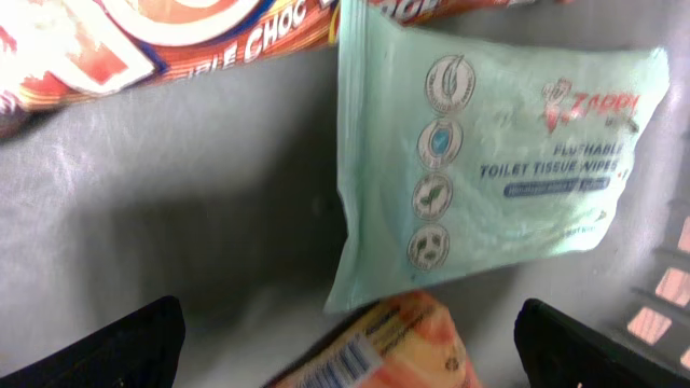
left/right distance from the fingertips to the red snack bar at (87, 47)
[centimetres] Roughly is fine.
4 centimetres left
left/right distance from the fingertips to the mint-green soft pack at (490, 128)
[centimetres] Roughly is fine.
4 centimetres right
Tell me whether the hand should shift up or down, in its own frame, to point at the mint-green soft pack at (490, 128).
up
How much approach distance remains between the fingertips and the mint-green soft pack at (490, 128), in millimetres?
27 millimetres
